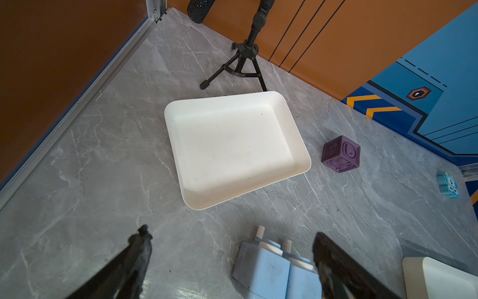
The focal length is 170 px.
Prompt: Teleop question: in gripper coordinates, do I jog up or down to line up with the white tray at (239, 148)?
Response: down

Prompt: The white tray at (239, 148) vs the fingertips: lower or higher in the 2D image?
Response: higher

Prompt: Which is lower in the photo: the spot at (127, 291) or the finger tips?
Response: the spot at (127, 291)

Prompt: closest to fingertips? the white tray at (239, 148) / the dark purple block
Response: the white tray

